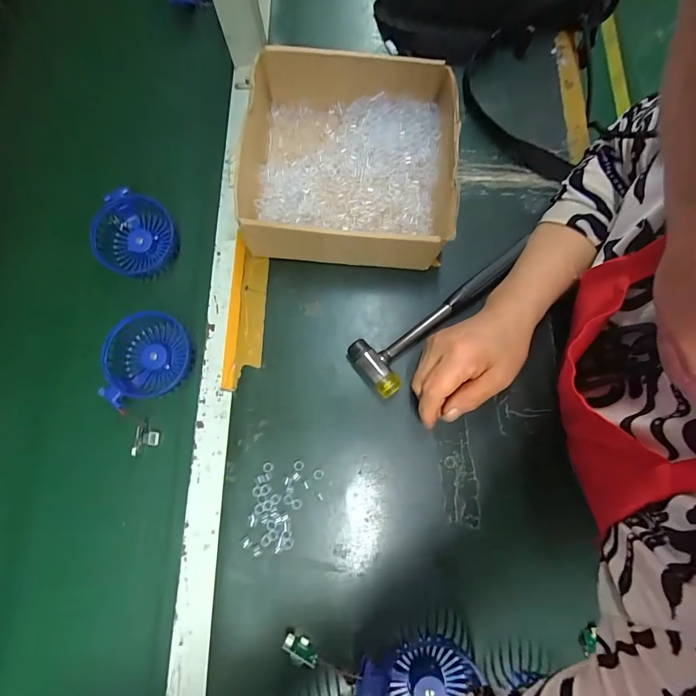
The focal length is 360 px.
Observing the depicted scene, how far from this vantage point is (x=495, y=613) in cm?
33.6

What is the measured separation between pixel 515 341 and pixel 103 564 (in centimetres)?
58.1

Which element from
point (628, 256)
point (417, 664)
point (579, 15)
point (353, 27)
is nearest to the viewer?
point (628, 256)

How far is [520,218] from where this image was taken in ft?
1.400

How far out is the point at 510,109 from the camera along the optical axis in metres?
0.465

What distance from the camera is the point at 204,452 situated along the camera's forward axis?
1.181ft

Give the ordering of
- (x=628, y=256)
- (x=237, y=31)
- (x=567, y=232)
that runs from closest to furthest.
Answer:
(x=628, y=256)
(x=567, y=232)
(x=237, y=31)

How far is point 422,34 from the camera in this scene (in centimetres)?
43.8

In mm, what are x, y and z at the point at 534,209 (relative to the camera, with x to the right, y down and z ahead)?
(212, -157, 424)

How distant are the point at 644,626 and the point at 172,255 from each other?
1.605ft

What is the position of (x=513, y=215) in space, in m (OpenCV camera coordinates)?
(0.190, -0.153, 0.428)

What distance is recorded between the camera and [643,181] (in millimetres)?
297

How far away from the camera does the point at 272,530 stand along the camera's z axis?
336mm

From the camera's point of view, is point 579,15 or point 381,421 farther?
point 579,15

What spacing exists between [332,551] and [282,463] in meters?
0.094

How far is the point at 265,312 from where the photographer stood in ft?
1.278

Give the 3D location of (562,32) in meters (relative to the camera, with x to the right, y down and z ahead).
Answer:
(0.266, -0.391, 0.466)

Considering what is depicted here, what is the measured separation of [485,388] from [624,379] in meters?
0.098

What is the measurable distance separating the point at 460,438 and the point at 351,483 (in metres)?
0.118

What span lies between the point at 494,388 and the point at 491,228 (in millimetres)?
209

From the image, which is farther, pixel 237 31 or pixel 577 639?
pixel 237 31

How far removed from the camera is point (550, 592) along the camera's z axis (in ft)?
1.113

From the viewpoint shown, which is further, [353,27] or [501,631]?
[353,27]
